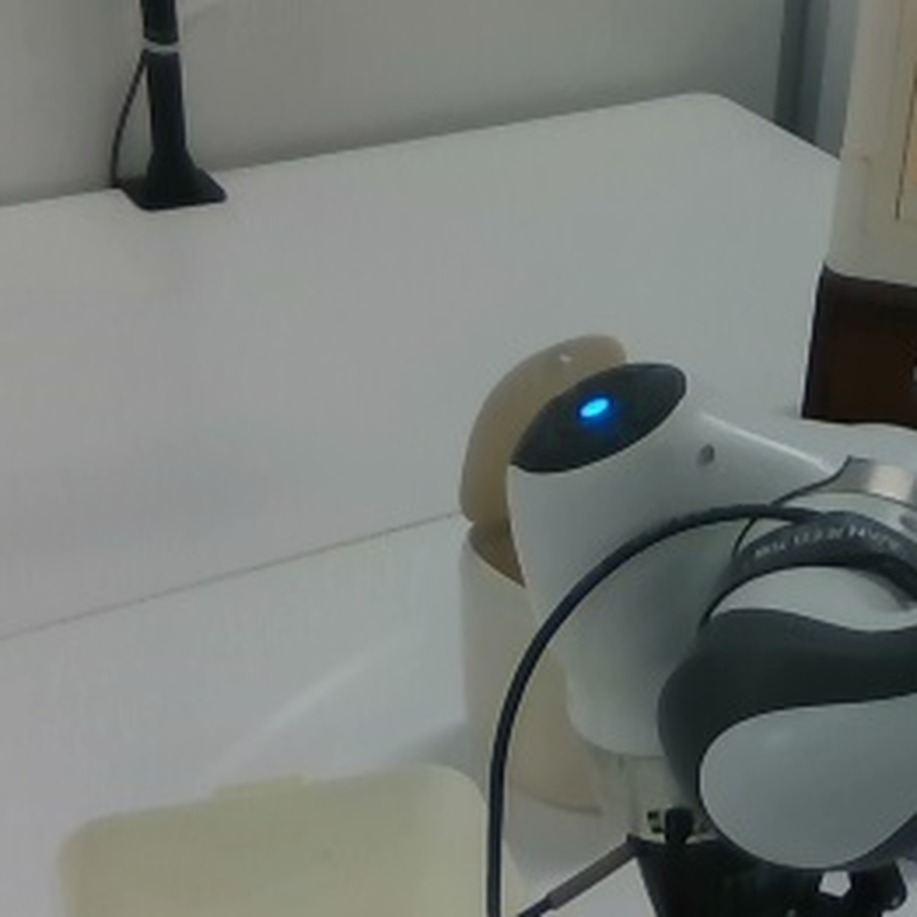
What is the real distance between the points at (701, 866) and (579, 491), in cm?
18.4
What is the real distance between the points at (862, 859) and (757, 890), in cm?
16.8
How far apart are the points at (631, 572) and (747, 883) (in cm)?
16.5
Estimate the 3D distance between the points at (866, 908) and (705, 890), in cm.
12.1
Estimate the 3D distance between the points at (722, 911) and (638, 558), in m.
0.18
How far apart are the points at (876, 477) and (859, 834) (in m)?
0.13
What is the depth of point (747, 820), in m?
0.69
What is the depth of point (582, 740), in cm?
82.8
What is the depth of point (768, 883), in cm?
86.3
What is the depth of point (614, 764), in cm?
81.9
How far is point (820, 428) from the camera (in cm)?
76.3
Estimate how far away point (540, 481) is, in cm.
74.7
